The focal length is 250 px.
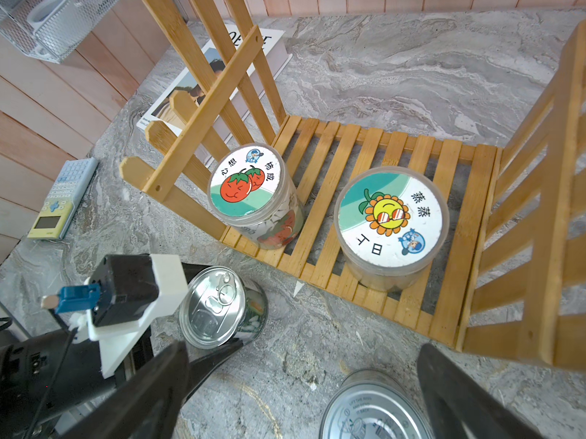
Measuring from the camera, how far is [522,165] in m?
0.206

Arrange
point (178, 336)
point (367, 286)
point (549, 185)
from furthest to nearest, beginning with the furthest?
point (178, 336)
point (367, 286)
point (549, 185)

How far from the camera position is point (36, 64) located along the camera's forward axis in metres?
0.463

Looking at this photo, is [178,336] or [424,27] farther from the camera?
[424,27]

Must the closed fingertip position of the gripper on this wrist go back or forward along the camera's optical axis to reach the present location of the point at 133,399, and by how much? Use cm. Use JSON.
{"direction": "back", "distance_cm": 2.5}

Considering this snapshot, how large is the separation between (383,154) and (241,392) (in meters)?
0.315

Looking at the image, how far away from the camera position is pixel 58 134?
522 mm

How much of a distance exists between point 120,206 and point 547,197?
54.9 centimetres

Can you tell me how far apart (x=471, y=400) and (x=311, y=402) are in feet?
0.737

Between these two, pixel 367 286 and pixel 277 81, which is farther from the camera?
pixel 277 81

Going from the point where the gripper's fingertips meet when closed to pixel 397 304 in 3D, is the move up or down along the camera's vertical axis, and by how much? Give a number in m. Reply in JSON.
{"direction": "down", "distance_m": 0.029}

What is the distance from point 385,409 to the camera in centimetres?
16.5

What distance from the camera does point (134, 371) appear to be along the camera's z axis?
19.7 centimetres

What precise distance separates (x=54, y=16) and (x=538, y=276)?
684 millimetres

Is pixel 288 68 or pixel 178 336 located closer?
pixel 178 336

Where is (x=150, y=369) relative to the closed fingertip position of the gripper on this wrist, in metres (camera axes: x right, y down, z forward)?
(-0.050, -0.004, -0.014)

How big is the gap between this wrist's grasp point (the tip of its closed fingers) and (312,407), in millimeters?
196

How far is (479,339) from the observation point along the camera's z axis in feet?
0.600

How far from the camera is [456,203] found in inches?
10.77

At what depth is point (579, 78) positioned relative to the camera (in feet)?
0.472

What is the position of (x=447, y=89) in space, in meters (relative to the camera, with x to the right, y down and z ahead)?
(0.219, -0.172, 0.337)

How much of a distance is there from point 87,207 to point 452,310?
1.971 ft

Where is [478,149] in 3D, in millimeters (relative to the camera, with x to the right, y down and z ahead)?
(212, -74, 271)

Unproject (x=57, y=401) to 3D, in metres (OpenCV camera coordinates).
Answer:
(-0.162, 0.118, 0.177)

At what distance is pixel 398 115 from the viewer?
34.5 cm

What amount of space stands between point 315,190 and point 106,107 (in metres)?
0.555

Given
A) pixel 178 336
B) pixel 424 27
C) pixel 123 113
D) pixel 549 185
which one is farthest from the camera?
pixel 123 113
